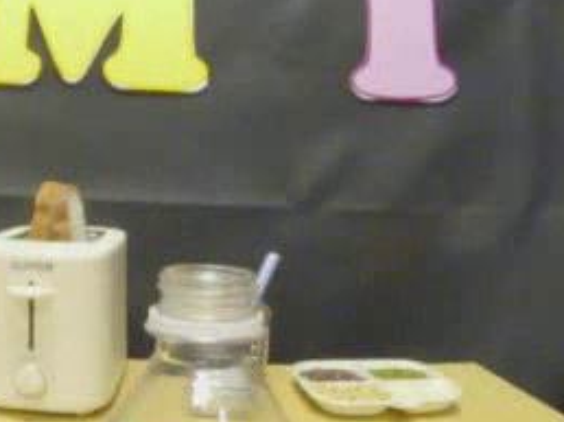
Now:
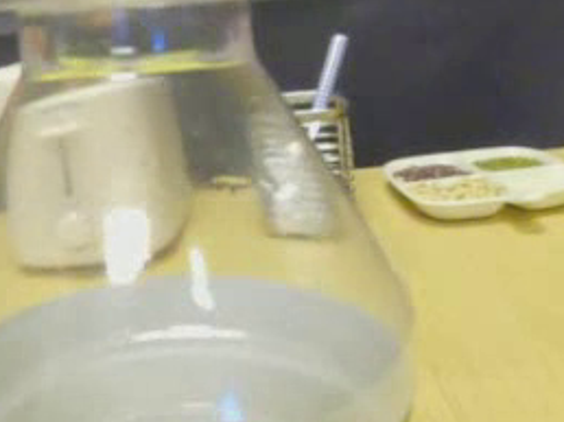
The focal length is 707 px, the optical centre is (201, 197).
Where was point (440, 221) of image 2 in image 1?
[333, 416]
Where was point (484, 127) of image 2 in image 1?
[383, 341]
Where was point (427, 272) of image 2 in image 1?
out of view
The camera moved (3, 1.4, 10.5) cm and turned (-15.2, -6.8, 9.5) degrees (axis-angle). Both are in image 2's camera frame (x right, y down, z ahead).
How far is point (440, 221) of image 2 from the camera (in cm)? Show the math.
Match in image 1: (333, 416)
Lens distortion: too large to triangulate
Depth ≈ 54.6 cm
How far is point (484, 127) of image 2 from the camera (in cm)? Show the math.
Match in image 1: (383, 341)
Lens distortion: too large to triangulate
Depth ≈ 77.0 cm
